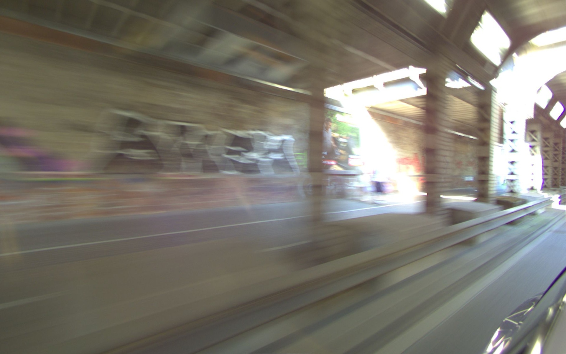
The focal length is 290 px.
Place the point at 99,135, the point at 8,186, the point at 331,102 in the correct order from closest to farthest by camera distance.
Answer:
the point at 331,102 < the point at 8,186 < the point at 99,135

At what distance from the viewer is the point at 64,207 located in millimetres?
6654

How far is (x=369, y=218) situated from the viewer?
8.04m

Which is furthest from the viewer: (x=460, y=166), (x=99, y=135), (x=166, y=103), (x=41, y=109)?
(x=460, y=166)

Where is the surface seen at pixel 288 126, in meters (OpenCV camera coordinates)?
(0.36, -1.74, 11.31)

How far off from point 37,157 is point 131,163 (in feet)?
6.24

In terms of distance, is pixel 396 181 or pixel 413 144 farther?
pixel 413 144

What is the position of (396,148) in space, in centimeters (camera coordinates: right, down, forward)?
(672, -139, 1672)

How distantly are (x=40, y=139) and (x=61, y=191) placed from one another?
3.88ft

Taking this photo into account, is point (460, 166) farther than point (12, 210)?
Yes

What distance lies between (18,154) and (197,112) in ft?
14.1

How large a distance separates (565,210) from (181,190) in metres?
13.8

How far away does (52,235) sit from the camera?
541cm

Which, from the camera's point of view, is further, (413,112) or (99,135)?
(413,112)

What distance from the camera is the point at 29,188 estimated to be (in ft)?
20.5

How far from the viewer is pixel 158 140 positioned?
8116 mm

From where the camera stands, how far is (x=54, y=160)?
6.66 metres

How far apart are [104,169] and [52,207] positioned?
4.31 feet

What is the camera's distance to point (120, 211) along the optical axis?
7413mm

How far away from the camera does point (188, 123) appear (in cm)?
869

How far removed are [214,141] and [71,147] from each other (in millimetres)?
3707

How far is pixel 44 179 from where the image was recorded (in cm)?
643

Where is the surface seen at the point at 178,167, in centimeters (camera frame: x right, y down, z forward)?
(-292, -18, 851)
